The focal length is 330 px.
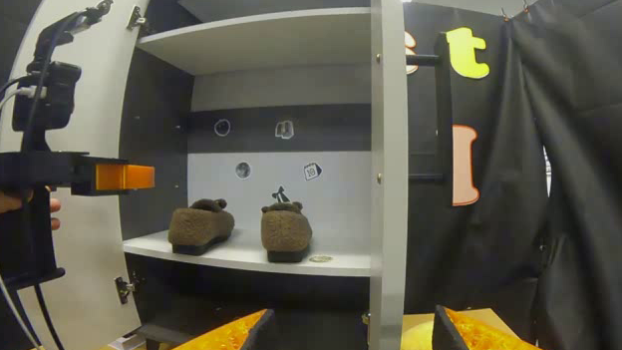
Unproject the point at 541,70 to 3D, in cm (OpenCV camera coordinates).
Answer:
(82.1, -44.8, 87.9)

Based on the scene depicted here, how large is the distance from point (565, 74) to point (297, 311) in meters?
1.13

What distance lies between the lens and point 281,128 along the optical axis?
0.76m

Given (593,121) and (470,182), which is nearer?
(593,121)

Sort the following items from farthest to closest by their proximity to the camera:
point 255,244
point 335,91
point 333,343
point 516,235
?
point 516,235 > point 335,91 > point 255,244 > point 333,343

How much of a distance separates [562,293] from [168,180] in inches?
47.17

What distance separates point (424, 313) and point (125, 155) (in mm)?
1091

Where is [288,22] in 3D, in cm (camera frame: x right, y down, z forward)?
(-4.9, -31.0, 51.5)

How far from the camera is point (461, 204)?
99.7 centimetres

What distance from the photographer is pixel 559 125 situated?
808 millimetres

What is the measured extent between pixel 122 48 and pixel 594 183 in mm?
1243

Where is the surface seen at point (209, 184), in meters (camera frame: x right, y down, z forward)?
(-0.261, 0.028, 0.792)

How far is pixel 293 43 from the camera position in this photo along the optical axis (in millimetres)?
612

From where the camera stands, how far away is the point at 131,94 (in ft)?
1.82

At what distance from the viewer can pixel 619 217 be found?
0.54 meters

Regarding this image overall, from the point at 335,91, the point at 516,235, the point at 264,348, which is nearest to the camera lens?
the point at 264,348

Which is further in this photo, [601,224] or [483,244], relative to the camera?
[483,244]

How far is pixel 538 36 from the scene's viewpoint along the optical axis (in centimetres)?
87.0

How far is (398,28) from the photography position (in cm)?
19.1

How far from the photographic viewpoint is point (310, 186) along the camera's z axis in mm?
745

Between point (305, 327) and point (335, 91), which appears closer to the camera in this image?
point (305, 327)

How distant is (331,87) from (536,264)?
0.97 metres

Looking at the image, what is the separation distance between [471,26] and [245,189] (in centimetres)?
112.8
